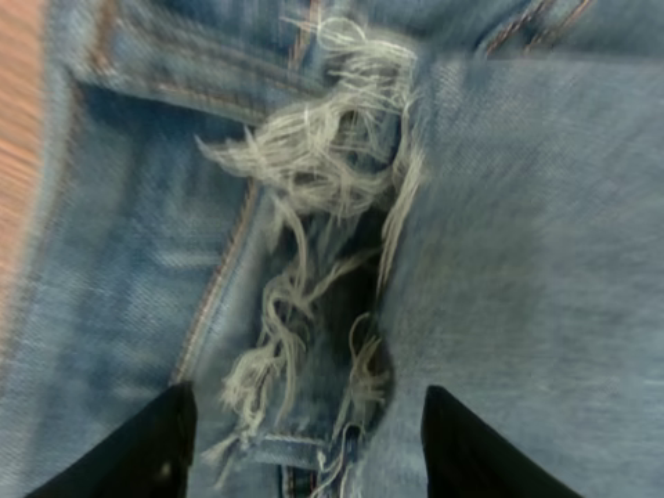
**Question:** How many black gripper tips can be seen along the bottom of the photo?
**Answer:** There are two black gripper tips.

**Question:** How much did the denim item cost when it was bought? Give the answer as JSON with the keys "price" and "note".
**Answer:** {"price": null, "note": "The price can't be told from the photo."}

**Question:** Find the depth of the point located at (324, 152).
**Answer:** 11.2 centimeters

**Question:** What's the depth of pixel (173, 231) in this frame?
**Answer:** 11.3 centimeters

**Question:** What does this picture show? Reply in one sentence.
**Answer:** It shows a close-up of worn blue denim with a ragged tear and loose pale threads, with two dark gripper tips at the bottom edge and a brownish surface at the left.

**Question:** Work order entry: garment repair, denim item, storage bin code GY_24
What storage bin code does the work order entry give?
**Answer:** GY_24

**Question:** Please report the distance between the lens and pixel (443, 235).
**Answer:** 12.5 centimeters

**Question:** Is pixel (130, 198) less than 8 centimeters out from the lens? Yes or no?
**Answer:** no

